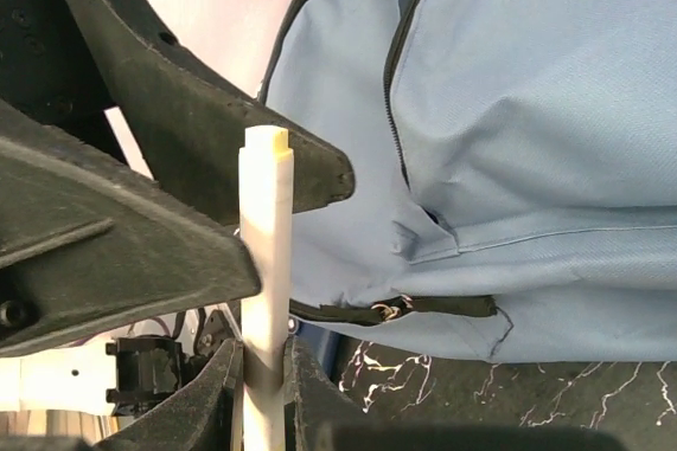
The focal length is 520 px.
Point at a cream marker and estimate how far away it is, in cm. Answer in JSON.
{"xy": [267, 225], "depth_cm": 12.2}
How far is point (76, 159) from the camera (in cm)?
10.8
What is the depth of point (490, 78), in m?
0.212
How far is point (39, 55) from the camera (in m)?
0.158
